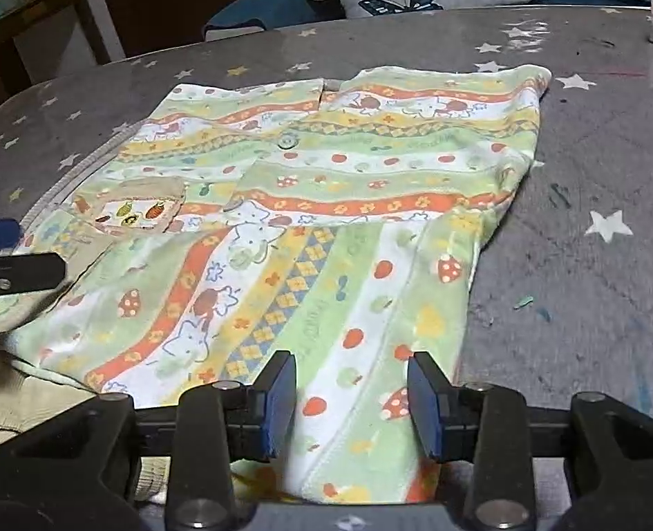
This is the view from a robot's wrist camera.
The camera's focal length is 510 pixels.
**I'd like the distance from the camera to the surface at column 531, row 177. Roughly is fine. Say it as you would aloud.**
ten inches

**Distance of the surface at column 479, row 267 from the lens? Roughly is fine. Say it as you would aloud.**
nine inches

**Work out how far the surface at column 531, row 177 is from the surface at column 34, row 317. Roughly is fine. Say it as you would aloud.**
eleven inches

**So how far away from us is the surface at column 90, row 32 in this picture? Roughly is fine. Say it as you would aloud.**
eighty-nine inches

